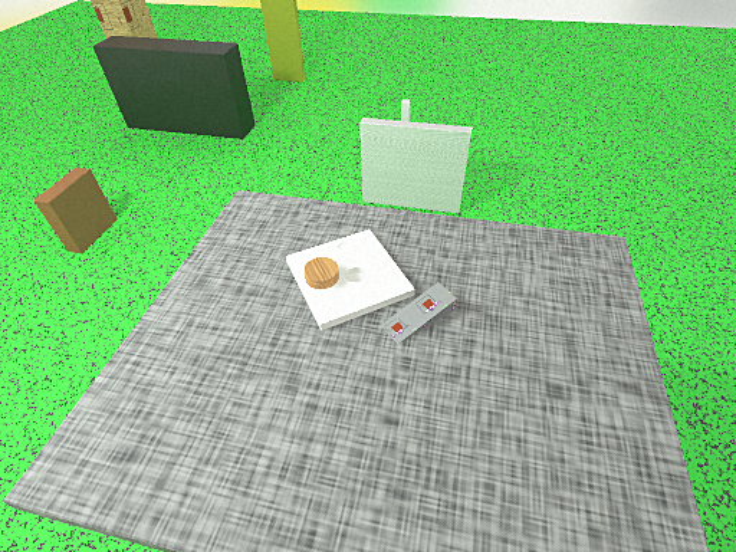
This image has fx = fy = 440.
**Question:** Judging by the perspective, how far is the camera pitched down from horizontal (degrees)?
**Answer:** 45 degrees

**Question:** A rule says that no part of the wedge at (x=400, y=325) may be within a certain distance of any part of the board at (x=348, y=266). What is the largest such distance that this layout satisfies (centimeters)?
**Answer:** 1.7cm

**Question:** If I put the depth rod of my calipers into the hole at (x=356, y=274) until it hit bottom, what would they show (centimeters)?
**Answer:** 1.1cm

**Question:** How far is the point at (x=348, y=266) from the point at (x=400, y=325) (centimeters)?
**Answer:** 13.7cm

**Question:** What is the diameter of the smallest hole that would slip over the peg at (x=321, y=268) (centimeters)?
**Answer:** 5.3cm

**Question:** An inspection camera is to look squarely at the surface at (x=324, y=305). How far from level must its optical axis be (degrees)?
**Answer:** 90 degrees

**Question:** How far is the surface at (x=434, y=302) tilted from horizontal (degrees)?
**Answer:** 14 degrees

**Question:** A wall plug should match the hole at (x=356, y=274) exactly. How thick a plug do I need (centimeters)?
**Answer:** 3.4cm

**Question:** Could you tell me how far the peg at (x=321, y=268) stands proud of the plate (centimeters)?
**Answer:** 1.8cm

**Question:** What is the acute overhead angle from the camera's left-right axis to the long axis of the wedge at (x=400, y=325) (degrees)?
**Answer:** 34 degrees

